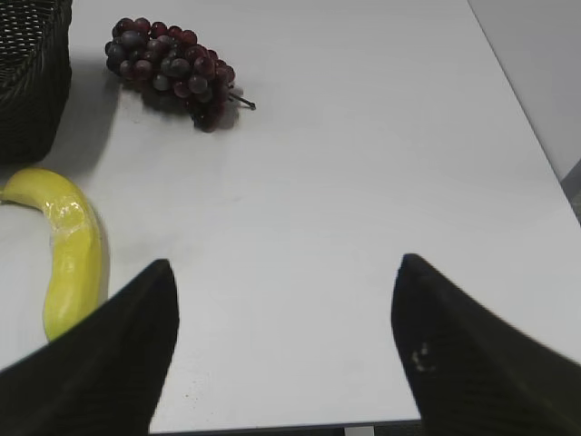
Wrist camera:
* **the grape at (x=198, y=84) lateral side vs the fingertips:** left
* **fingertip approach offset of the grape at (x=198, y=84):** 0.333 m
